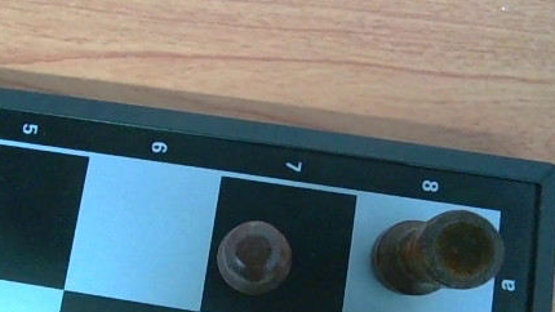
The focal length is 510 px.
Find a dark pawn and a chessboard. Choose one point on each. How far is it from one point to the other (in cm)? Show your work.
Dark pawn: pixel (256, 253), depth: about 9.0 cm
Chessboard: pixel (29, 293), depth: about 11.5 cm
Offset across the image: about 5.2 cm
Depth offset = 11.5 - 9.0 = 2.5 cm
Straight-line distance = sqrt(offset across the image^2 + depth offset^2) = sqrt(5.2^2 + 2.5^2) = 5.8 cm
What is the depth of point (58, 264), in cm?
11.6
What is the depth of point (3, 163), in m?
0.12
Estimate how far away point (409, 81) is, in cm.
13.6
